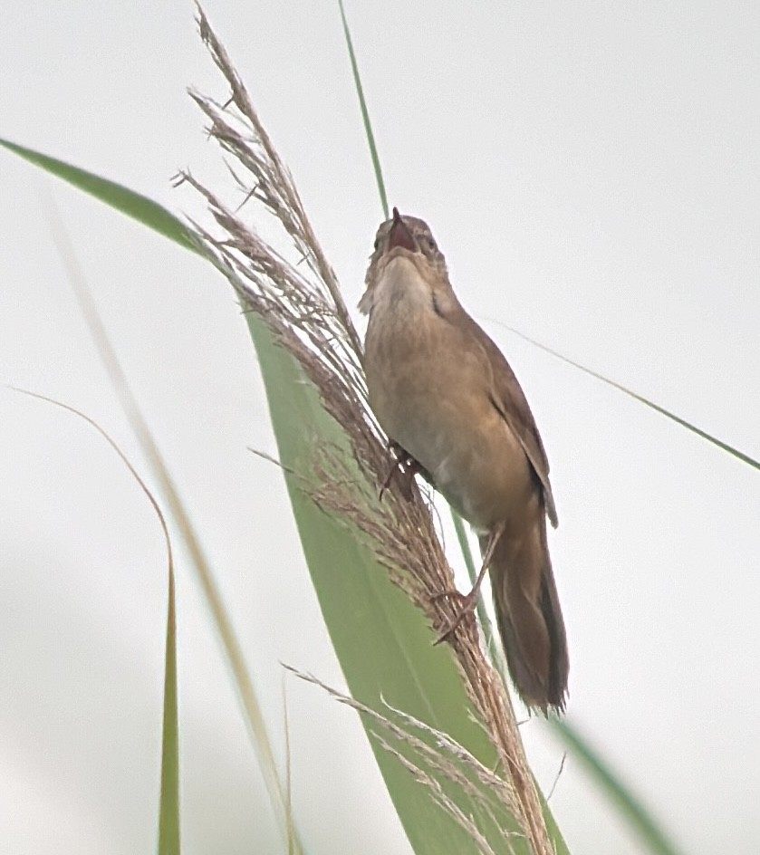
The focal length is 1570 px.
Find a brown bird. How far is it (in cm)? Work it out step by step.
Location: (467, 444)
Opposite edges: (384, 223), (562, 708)
Size in the image = √((562 - 384)² + (708 - 223)²) = 517 px
Real size ≈ 13.3 cm
Distance = focal length × real size / size in the image = 1570 × 13.3 / 517 = 40.4 cm
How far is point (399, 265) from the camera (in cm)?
40.0
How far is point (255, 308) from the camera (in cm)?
33.9
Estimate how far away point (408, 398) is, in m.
0.39
